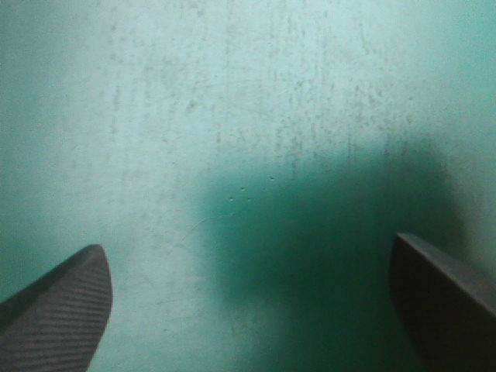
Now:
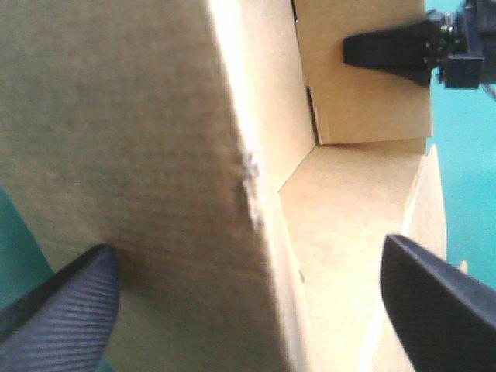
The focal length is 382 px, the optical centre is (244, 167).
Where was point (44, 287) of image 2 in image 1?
on the gripper
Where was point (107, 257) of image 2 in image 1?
on the gripper
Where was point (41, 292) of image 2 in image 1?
on the gripper
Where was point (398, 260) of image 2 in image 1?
on the gripper
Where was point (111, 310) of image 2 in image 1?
on the gripper
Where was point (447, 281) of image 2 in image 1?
on the gripper
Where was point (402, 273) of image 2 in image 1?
on the gripper
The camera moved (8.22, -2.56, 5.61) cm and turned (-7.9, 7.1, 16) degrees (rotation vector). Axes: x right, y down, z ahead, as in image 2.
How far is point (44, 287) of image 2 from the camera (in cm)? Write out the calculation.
Same point in image 1: it moves with the camera, so can't triangulate
Estimated depth: about 9.1 cm
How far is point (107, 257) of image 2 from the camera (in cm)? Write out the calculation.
Same point in image 1: it moves with the camera, so can't triangulate
Estimated depth: about 11.0 cm
